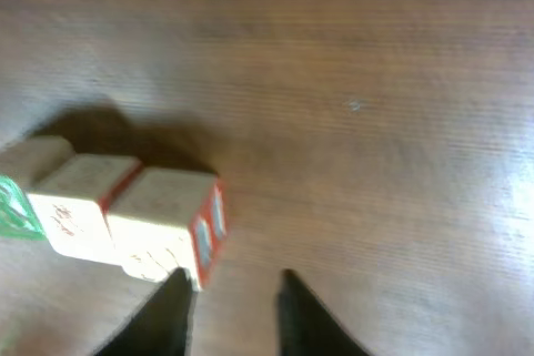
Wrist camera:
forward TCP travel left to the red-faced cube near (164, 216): 2.4 cm.
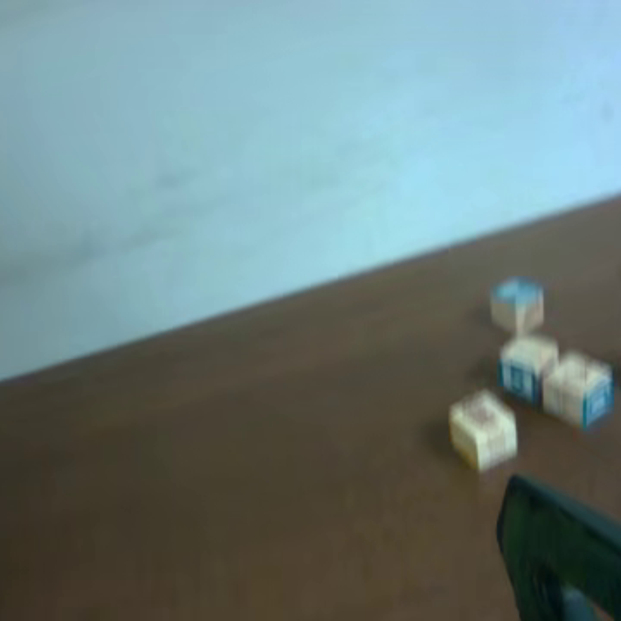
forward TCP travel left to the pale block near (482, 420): 23.5 cm.
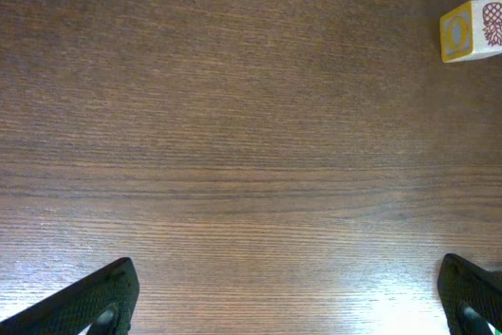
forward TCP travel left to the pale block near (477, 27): 12.5 cm.
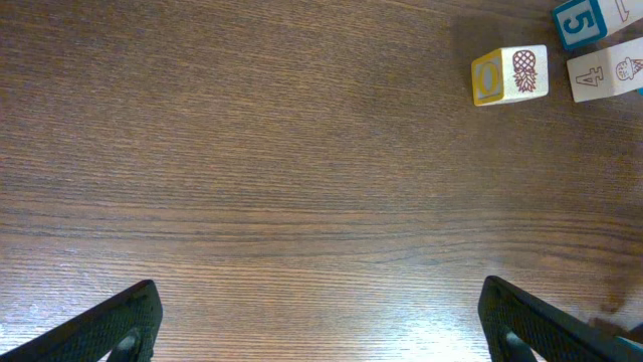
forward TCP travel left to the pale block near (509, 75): 12.8 cm.
